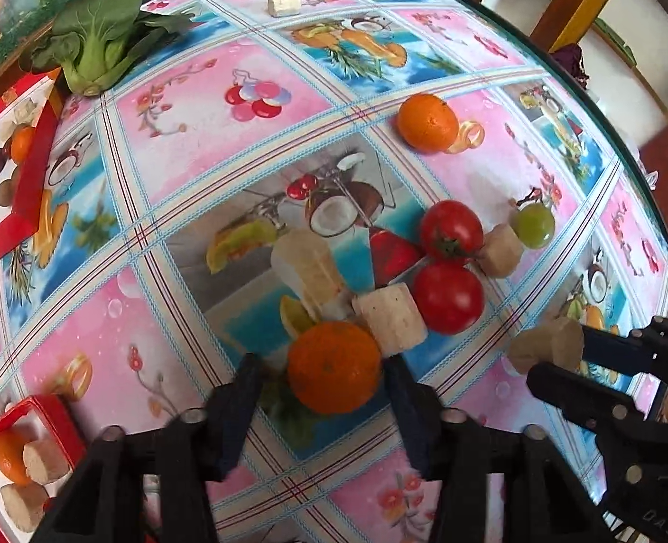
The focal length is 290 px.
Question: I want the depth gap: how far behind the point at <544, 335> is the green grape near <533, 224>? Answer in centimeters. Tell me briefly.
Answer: Approximately 3.8 cm.

